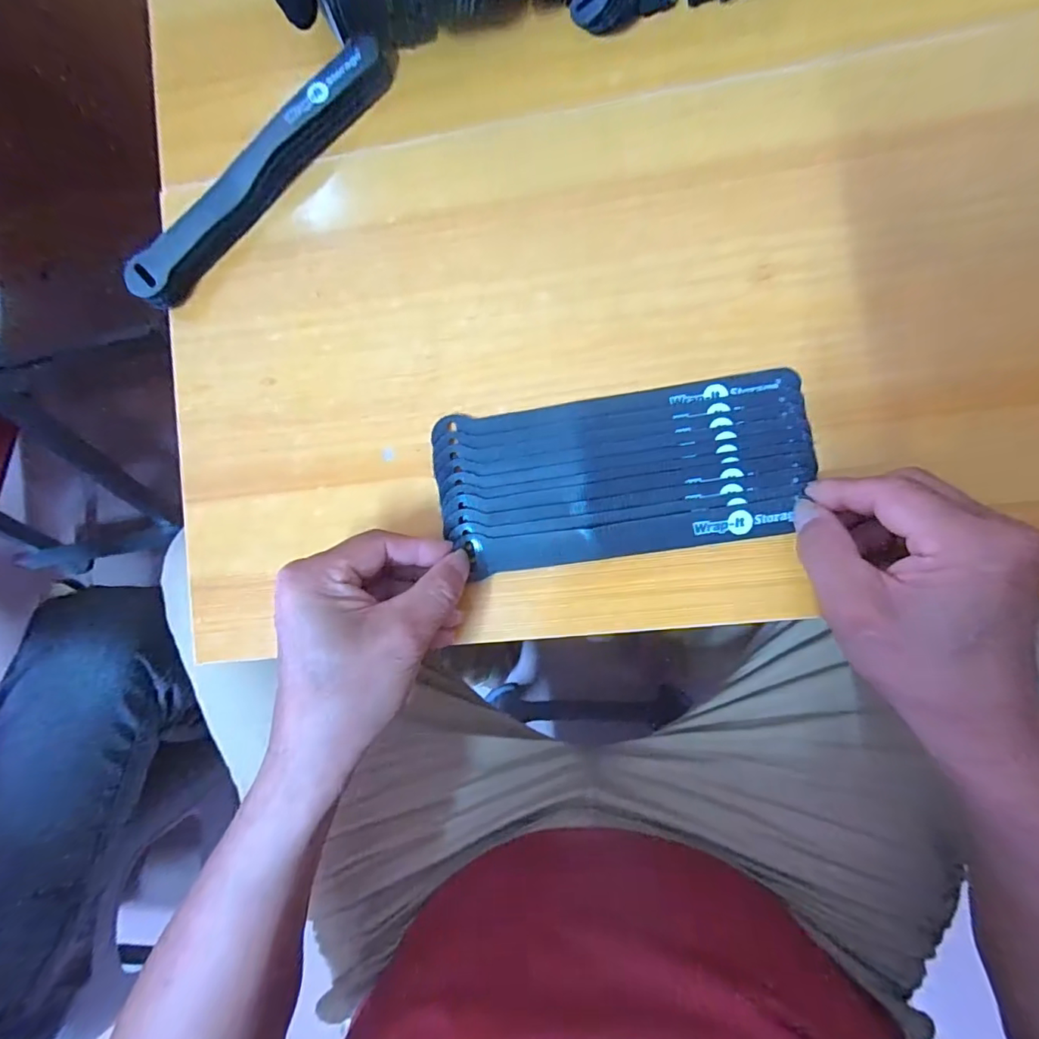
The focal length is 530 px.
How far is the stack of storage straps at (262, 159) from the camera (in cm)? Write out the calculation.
Opposite edges: (139, 299), (387, 50)
Actual span ≈ 21.1 cm
Apparent span = √((387 - 139)² + (299 - 50)²) = 351 px
Distance from the camera = focal length × actual span / apparent span = 530 × 21.1 / 351 = 31.9 cm
